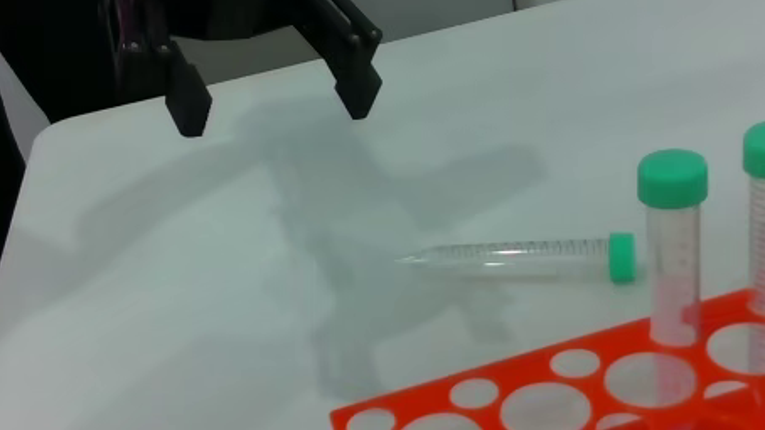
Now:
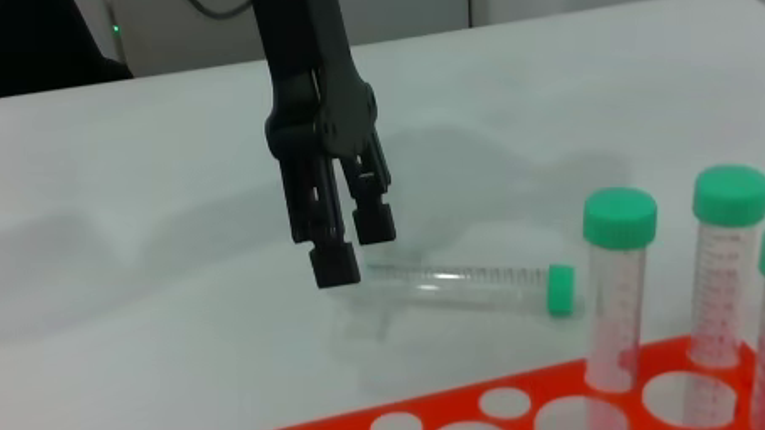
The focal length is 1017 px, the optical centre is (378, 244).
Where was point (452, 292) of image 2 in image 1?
[517, 267]
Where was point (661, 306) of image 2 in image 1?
[719, 262]
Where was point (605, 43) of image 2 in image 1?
[650, 13]
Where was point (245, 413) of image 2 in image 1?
[328, 394]
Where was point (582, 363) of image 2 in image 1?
[646, 321]
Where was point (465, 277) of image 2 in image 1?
[528, 251]
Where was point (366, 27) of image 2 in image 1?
[410, 19]
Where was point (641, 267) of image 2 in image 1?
[696, 225]
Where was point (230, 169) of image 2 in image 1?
[293, 167]
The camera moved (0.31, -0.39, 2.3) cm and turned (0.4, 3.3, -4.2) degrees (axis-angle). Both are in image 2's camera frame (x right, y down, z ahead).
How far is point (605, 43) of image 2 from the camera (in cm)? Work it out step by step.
Match in image 1: (650, 13)
Lens distortion: small
Without the rotation = (650, 13) rotated by (-0.4, -3.3, 4.2) degrees = (603, 42)
Disparity in x = 603 - 605 = -2 px, too small to triangulate
Depth ≈ 81.1 cm
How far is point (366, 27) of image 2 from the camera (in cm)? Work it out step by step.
Match in image 1: (410, 19)
Lens distortion: small
Without the rotation = (410, 19) rotated by (-0.4, -3.3, 4.2) degrees = (368, 27)
Disparity in x = 368 - 366 = 2 px, too small to triangulate
Depth ≈ 210.7 cm
